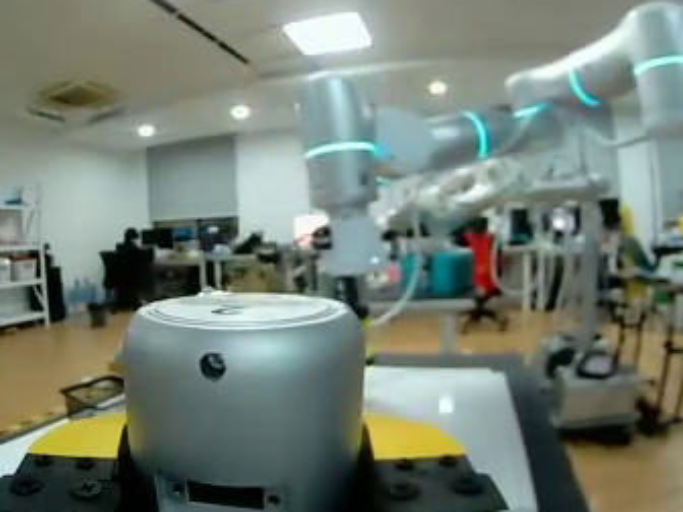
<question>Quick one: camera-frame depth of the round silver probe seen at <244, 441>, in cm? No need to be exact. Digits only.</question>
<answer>7</answer>
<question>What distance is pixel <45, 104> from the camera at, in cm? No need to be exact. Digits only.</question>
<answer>368</answer>
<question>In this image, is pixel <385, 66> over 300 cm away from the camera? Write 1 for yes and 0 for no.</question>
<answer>1</answer>
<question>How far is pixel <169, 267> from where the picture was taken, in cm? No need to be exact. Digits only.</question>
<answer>550</answer>
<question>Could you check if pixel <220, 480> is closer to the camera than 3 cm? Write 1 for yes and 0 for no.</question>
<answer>0</answer>
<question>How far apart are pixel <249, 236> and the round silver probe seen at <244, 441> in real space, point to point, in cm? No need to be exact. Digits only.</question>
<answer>541</answer>
